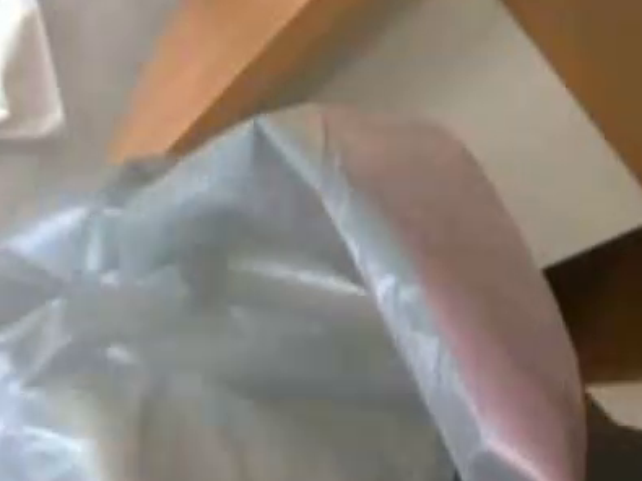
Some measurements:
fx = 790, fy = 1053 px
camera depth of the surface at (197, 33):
52 cm
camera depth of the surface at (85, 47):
70 cm
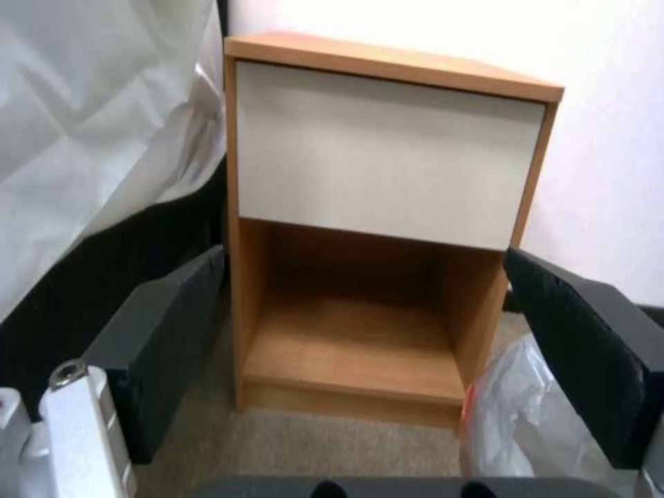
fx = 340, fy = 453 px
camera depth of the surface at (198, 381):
60 cm
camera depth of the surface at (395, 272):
80 cm
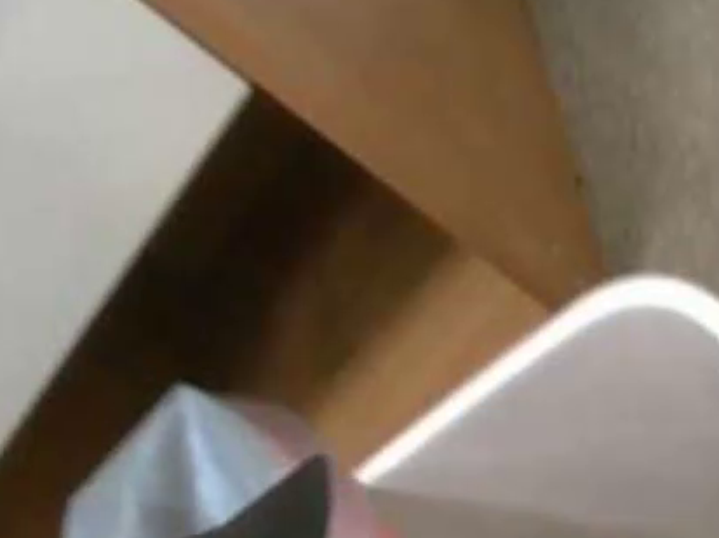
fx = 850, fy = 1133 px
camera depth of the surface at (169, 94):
38 cm
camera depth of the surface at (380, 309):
62 cm
